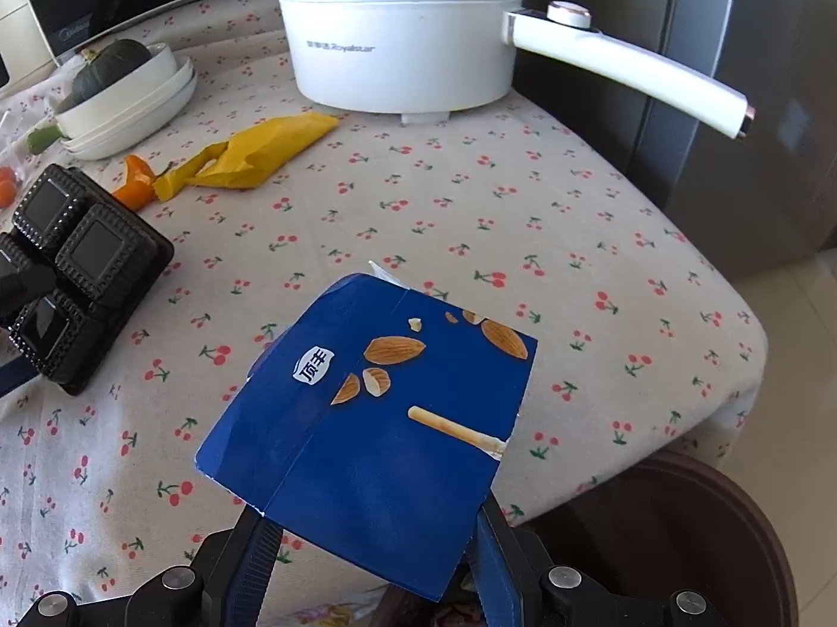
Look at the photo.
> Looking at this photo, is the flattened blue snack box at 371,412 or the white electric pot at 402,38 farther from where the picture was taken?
white electric pot
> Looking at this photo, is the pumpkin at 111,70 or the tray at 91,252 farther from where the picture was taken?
pumpkin
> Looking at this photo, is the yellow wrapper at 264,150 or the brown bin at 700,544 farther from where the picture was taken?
yellow wrapper
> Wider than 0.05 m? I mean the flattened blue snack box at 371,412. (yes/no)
yes
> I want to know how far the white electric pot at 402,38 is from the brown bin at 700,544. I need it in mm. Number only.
419
